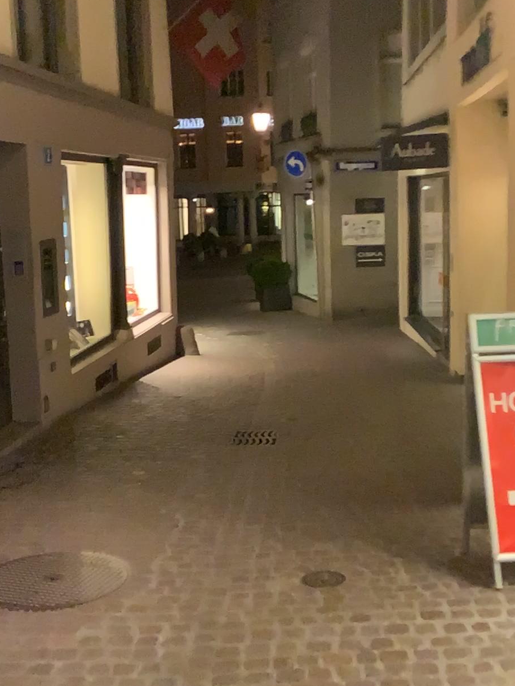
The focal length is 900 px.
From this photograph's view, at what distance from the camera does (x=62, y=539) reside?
15.5 feet

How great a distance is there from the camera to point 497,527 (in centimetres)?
390

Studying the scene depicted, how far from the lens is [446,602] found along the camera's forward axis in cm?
376

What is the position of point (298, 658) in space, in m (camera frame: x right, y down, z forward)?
(0.15, 1.16, 3.35)

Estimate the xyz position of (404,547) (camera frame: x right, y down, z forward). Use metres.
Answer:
(0.73, 1.02, 4.46)

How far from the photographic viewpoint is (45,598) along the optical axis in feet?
13.1

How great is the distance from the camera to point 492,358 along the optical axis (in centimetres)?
400

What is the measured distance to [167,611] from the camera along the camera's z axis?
384cm

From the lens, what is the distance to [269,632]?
11.8 ft

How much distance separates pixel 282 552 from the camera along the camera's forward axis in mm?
4513

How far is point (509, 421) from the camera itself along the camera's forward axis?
397 cm
